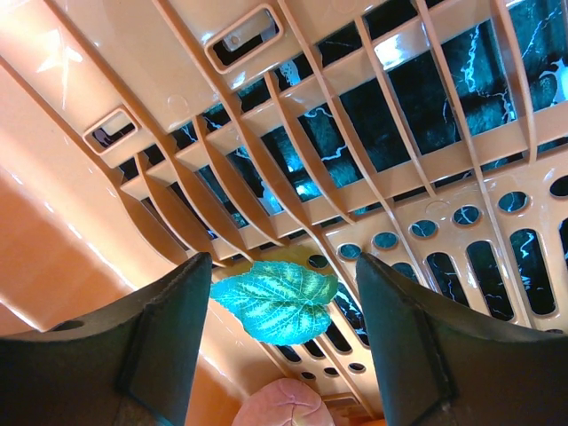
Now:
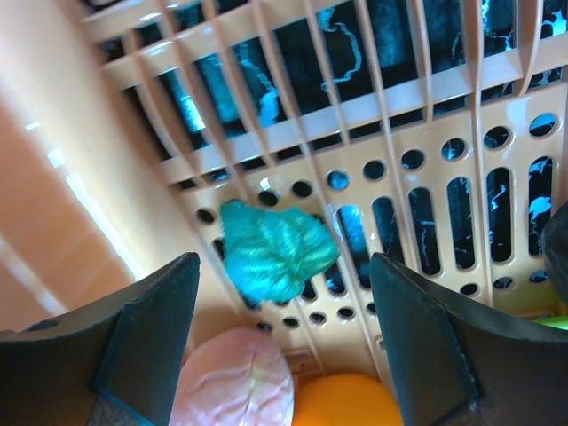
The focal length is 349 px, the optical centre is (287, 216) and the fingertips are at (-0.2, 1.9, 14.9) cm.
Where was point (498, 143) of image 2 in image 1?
[515, 207]
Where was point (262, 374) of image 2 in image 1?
out of view
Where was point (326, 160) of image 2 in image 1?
[334, 236]
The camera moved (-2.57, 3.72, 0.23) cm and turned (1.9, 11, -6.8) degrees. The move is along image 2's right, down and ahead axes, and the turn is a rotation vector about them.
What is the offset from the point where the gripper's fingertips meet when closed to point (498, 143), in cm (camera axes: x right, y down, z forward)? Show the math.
In image 1: (515, 207)
Lens distortion: small
With the camera's turn undone = (515, 207) rotated by (-1.9, -11, 6.8) degrees = (428, 240)
Disparity in y = 240 − 143 = 97 px
Pixels from centre = 240 − 216 = 24 px
Depth = (focal length × move down − pixels from centre × move ahead) / disparity = (349 × 3.72 − 24 × 0.23) / 97 = (1298.28 − 5.52) / 97 = 1292.76 / 97 = 13.3 cm
Right of the camera = (x − centre x) × depth / focal length = (498 − 287) × 13.3 / 349 = 8.0 cm
Down from the camera = (y − centre y) × depth / focal length = (143 − 216) × 13.3 / 349 = -2.8 cm
From the fingertips = (right, down, depth) − fingertips = (8.0, -2.8, 13.3) − (-0.2, 1.9, 14.9) = (8.2, -4.7, -1.6) cm
Between the fingers? no
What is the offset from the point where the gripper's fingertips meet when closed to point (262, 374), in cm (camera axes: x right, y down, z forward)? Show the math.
In image 1: out of view, so can't triangulate
Depth by eye ≈ 16.2 cm
Right of the camera = (x − centre x) × depth / focal length = (262 − 287) × 16.2 / 349 = -1.2 cm
Down from the camera = (y − centre y) × depth / focal length = (374 − 216) × 16.2 / 349 = 7.3 cm
From the fingertips = (right, down, depth) − fingertips = (-1.2, 7.3, 16.2) − (-0.2, 1.9, 14.9) = (-1.0, 5.4, 1.3) cm
Between the fingers? no
